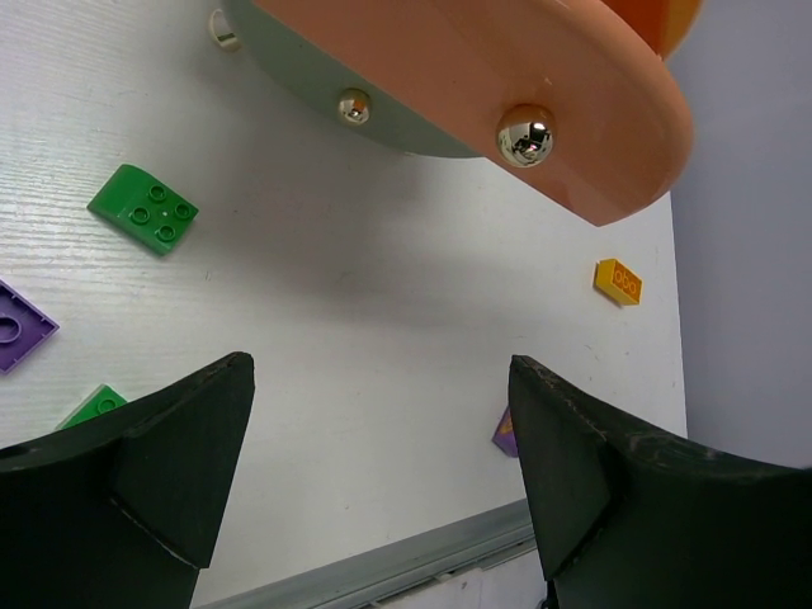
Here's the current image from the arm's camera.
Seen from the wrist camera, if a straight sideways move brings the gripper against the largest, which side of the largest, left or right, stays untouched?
right
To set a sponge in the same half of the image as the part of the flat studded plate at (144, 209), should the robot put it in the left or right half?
left
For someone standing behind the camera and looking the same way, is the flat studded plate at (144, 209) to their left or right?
left
